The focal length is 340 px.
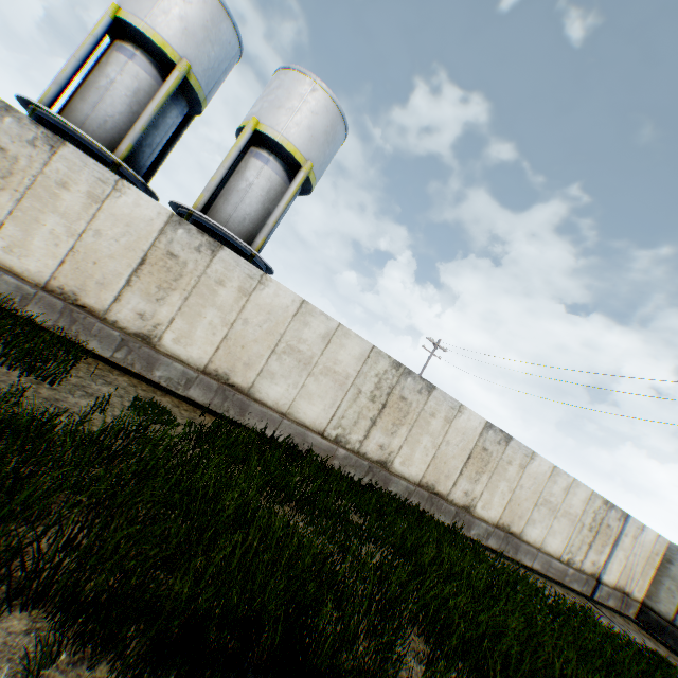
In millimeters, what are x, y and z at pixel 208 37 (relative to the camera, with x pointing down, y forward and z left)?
(-11843, 13320, 5141)

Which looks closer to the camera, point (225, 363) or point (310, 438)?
point (225, 363)

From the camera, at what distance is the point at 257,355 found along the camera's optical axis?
8797 millimetres

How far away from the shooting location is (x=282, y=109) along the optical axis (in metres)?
14.0

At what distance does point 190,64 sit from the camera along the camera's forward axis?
43.4ft

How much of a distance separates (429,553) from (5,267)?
10307 millimetres

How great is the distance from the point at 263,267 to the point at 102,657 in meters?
14.2

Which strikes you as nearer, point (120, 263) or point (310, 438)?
point (120, 263)

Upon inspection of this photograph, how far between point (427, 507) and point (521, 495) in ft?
12.7

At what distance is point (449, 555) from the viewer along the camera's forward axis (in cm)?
704

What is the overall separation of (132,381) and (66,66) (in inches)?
485

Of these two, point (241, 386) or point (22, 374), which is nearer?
point (22, 374)

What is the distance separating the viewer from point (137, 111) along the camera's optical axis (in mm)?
12953

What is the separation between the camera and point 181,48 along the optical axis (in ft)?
42.1

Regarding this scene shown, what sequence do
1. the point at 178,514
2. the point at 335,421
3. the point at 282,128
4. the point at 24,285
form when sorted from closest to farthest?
the point at 178,514
the point at 24,285
the point at 335,421
the point at 282,128

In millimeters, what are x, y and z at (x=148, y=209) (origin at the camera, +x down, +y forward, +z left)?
(-2977, 7777, 4363)

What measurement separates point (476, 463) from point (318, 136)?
1444cm

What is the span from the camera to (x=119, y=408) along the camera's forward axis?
610 cm

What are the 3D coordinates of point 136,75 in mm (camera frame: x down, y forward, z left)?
(-9841, 12672, 7583)

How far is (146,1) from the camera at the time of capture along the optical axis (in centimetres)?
1225

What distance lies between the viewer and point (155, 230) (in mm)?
7852

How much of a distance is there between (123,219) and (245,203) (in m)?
7.26

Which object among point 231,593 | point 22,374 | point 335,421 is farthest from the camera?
point 335,421
